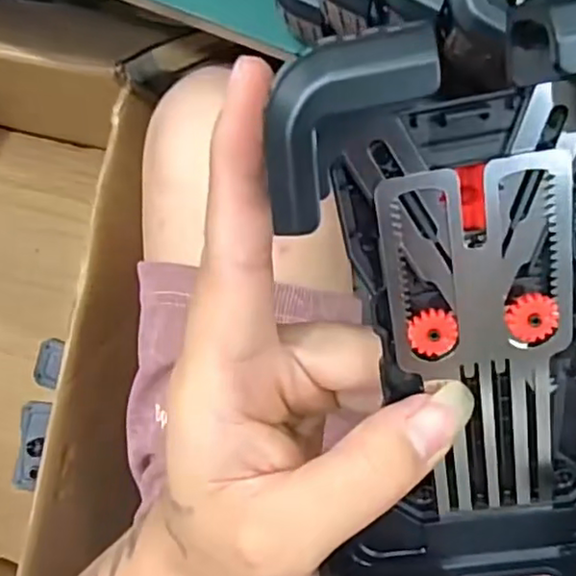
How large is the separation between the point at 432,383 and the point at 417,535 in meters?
0.05

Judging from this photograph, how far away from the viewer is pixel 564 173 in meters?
0.14

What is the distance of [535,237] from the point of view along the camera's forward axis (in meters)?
0.15

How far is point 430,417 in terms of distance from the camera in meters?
0.16

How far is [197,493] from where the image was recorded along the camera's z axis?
16.1 cm

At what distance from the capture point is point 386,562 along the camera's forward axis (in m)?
0.17

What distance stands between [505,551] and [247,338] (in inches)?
3.89

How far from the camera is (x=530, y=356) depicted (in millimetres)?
156

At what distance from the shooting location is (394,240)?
0.488 feet

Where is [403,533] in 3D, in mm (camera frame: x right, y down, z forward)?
(33, 71, 175)

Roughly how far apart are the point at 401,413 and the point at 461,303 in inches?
1.23

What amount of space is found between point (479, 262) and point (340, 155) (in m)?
0.04

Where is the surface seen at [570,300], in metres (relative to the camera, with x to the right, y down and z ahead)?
(0.068, 0.004, 0.150)

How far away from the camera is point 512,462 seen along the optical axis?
167 mm

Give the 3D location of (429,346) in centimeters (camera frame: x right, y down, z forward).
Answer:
(3.5, 1.5, 15.4)

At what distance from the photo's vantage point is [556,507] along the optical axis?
0.562ft
